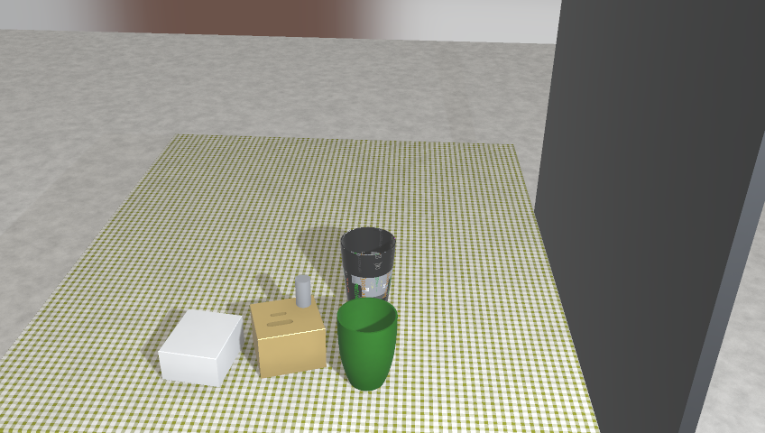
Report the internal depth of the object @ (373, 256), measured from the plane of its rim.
~130 mm.
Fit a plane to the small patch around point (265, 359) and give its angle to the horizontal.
~90°.
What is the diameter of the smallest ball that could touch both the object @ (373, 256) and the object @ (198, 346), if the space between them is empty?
~170 mm.
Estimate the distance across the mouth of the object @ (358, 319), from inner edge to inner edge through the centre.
~78 mm.
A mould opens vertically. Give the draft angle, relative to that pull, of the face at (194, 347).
~90°.
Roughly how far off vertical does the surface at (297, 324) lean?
~89°.
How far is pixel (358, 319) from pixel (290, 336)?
~100 mm.
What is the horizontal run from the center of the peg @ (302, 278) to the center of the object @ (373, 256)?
~125 mm.
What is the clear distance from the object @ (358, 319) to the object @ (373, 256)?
~83 mm.
